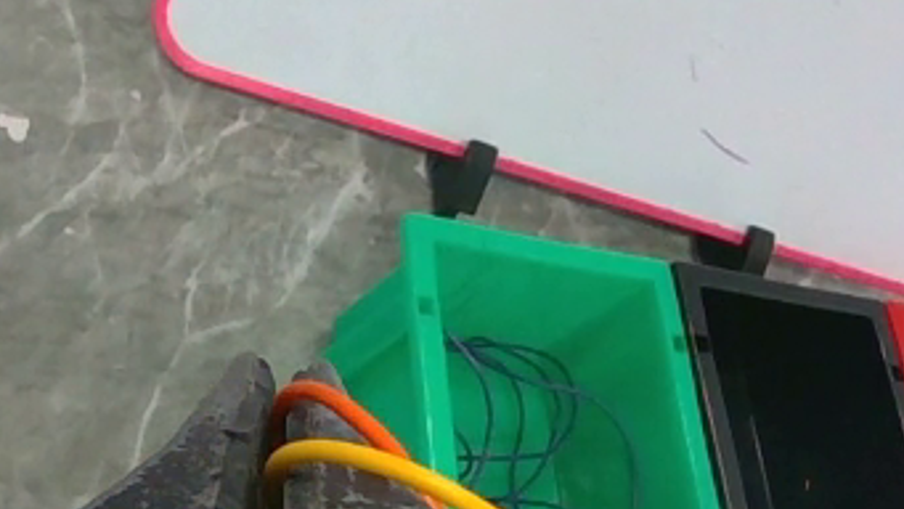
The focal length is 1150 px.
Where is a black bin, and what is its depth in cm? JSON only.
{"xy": [801, 375], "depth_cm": 50.5}
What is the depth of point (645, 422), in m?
0.429
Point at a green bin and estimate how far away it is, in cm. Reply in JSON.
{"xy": [512, 290], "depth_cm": 43.3}
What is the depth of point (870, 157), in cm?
54.5
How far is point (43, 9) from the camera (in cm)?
46.2
